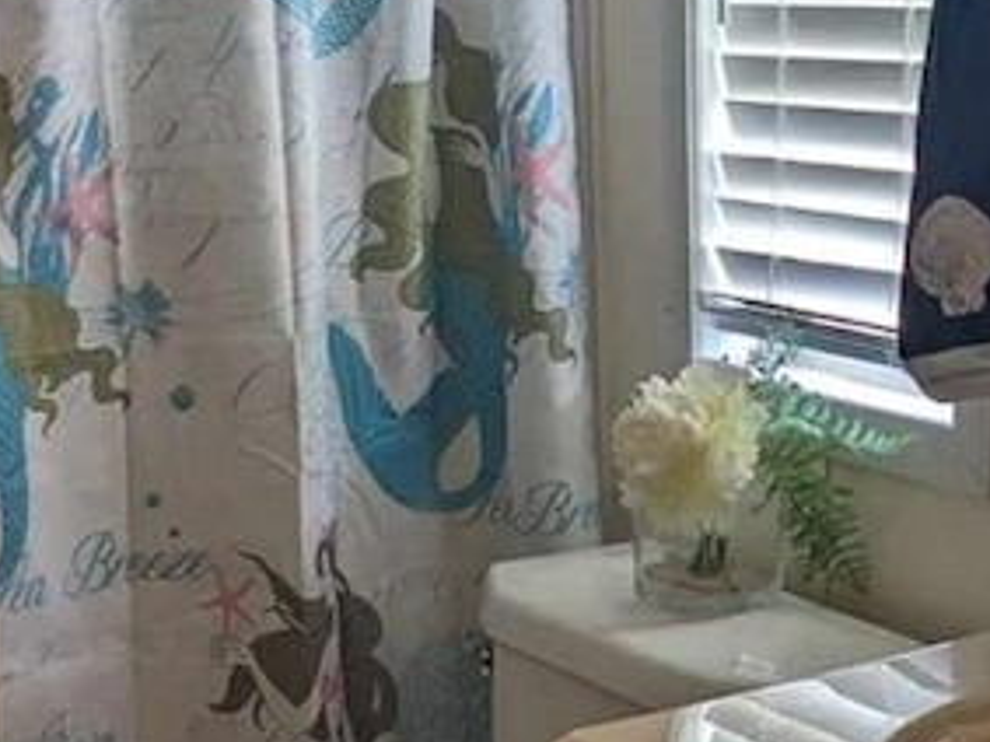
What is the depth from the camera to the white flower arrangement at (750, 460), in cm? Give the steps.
Opposite edges: (610, 449), (891, 449)
Physical span across the line of sight ≈ 23.6 cm
Span in pixels = 891 - 610 = 281 px
Focal length ≈ 2300 px
Distance from the camera = focal length * physical span / span in pixels = 2300 * 23.6 / 281 = 193.2 cm
